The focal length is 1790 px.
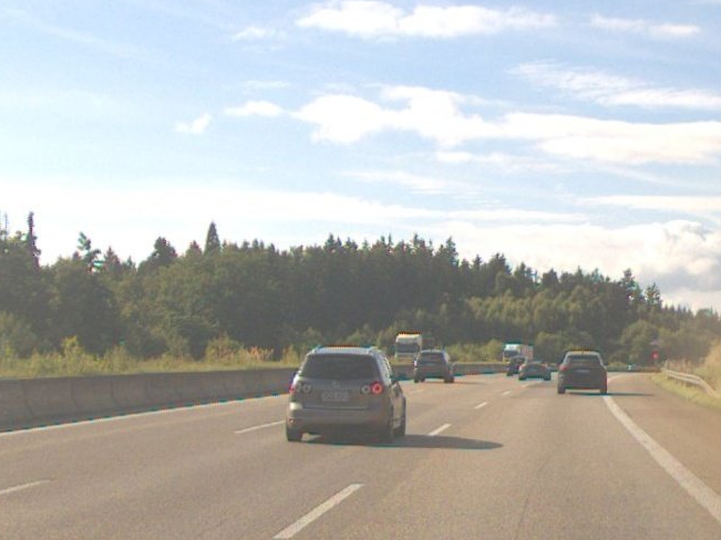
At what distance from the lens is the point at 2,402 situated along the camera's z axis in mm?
35829

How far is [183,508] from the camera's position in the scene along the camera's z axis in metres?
17.5

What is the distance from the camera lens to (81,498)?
18523 millimetres

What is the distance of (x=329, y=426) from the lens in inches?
1104

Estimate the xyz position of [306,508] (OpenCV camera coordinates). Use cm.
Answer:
(-53, 222, 1750)

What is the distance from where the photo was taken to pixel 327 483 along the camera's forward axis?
68.7 ft

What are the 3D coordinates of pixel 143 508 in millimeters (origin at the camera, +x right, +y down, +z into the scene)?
(-2074, 2196, 17524)

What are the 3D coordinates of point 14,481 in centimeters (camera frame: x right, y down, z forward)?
(-390, 231, 2088)

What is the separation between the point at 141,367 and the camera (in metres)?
49.6

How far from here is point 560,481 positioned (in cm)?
2110

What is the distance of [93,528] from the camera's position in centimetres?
1550

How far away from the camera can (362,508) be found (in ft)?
57.5
